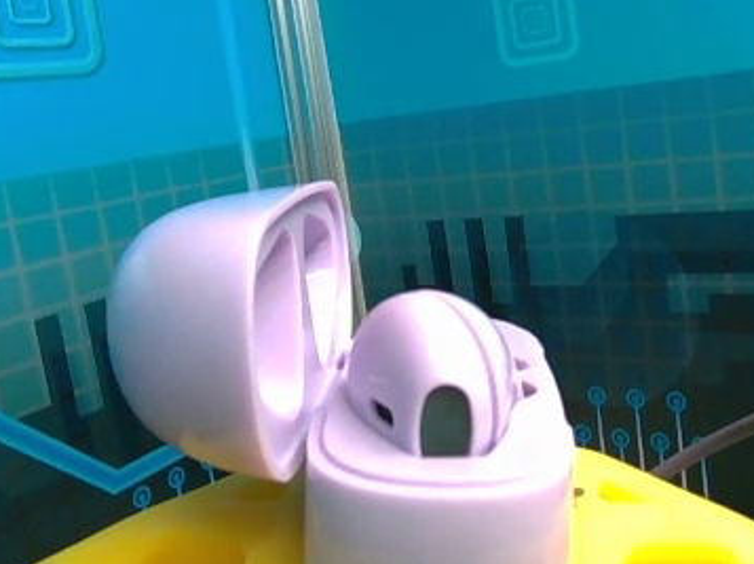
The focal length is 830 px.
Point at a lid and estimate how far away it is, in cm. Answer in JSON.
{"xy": [229, 294], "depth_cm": 6.3}
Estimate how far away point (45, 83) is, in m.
0.638
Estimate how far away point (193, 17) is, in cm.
76.2
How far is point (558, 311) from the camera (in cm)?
76.0
